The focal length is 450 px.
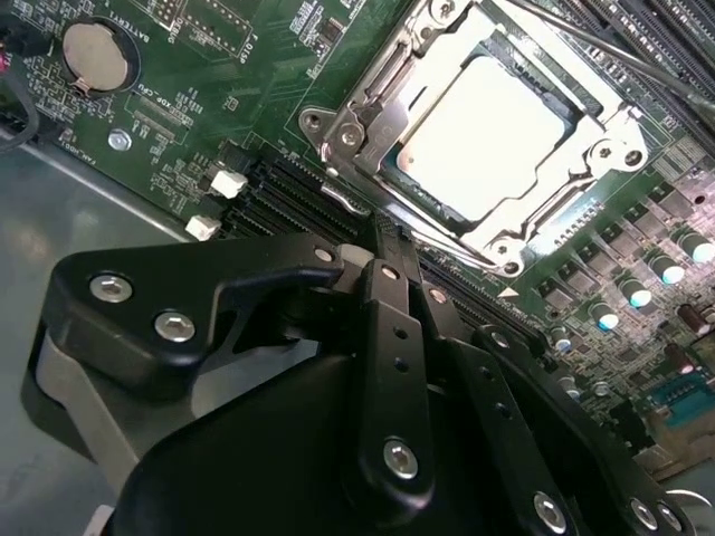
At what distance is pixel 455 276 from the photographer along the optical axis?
178mm

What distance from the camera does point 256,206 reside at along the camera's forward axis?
0.533 feet

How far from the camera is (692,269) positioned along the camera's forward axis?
17.1cm

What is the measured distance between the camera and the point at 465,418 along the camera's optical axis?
0.08 m

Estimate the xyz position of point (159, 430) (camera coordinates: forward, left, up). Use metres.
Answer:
(0.065, 0.029, -0.024)

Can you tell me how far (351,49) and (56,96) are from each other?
0.335 ft

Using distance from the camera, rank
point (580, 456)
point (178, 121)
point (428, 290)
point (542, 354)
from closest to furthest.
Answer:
point (580, 456), point (428, 290), point (178, 121), point (542, 354)

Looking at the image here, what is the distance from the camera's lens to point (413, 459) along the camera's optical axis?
64mm

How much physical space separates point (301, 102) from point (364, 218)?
0.05 m

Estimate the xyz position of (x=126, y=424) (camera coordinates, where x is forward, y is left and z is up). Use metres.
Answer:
(0.064, 0.033, -0.023)

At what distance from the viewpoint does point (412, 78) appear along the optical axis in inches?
5.28

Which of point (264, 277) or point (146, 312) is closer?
point (146, 312)

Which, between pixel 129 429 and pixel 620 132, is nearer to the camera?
pixel 129 429

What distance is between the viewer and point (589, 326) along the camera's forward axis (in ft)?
0.62

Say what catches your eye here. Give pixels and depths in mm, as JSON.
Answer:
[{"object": "cpu cover", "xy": [375, 99], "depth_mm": 139}, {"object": "green board", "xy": [168, 145], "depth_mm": 157}, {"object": "thin lever rod", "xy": [609, 48], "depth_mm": 131}]

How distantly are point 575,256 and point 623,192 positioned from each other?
0.03m

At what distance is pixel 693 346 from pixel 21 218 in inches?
10.82

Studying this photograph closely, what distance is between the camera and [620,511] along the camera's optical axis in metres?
0.07
